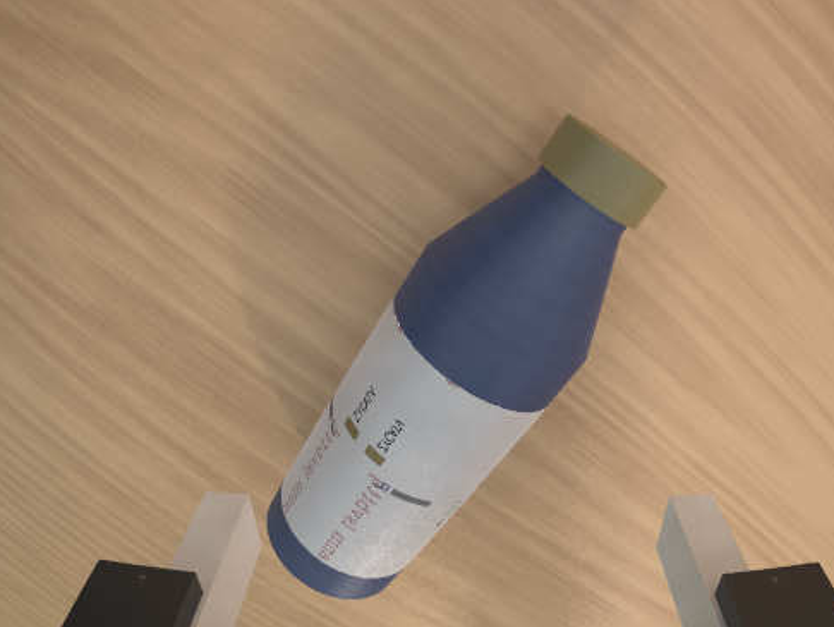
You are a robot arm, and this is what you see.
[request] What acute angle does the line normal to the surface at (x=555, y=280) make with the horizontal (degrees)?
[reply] 67
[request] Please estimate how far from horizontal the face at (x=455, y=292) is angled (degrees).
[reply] 42
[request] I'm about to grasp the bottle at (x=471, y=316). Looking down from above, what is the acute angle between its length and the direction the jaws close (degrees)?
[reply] 58
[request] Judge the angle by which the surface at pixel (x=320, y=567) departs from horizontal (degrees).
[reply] 7
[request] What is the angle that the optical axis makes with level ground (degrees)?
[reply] 64
